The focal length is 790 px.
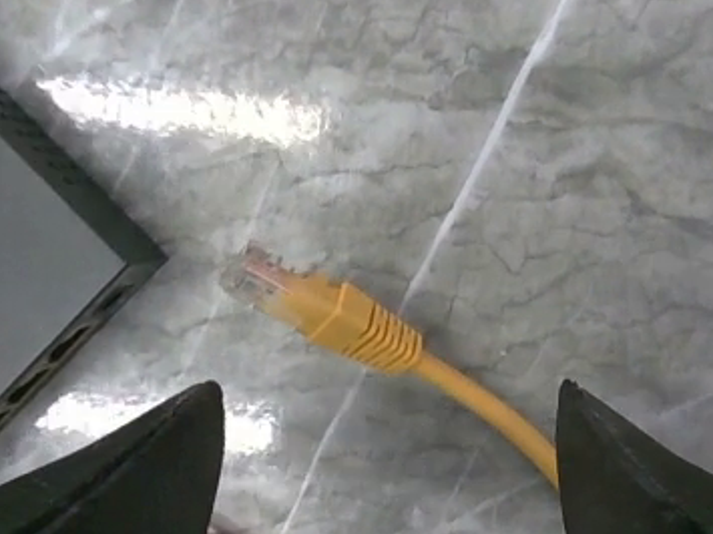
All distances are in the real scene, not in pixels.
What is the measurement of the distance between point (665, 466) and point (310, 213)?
11.3 cm

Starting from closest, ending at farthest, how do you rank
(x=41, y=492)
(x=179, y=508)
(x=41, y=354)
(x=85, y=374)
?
(x=41, y=492) < (x=179, y=508) < (x=41, y=354) < (x=85, y=374)

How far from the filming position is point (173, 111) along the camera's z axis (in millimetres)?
193

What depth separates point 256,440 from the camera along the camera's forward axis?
19.7 centimetres

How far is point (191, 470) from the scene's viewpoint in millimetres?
131

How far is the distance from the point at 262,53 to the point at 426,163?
0.046m

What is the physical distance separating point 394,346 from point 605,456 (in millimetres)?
67

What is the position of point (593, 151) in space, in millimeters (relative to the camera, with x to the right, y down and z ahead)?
(55, -27, 182)

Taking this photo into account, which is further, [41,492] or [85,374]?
[85,374]

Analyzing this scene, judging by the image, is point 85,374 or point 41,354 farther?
point 85,374

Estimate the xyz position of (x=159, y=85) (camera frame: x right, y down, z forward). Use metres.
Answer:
(-0.046, -0.043, 0.193)

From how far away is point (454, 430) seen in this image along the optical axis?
7.50 inches

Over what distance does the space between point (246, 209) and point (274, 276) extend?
0.034m

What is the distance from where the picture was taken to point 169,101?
0.635ft

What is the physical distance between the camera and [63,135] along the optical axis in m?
0.197

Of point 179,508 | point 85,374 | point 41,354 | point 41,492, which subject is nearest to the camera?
point 41,492

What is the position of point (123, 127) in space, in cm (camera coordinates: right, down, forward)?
(-5.6, -3.3, 19.5)

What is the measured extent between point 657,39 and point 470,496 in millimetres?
117

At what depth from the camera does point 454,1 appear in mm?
184

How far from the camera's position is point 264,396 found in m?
0.196

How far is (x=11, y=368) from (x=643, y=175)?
0.149m

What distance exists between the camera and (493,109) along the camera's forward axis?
184mm

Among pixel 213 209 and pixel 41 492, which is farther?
pixel 213 209
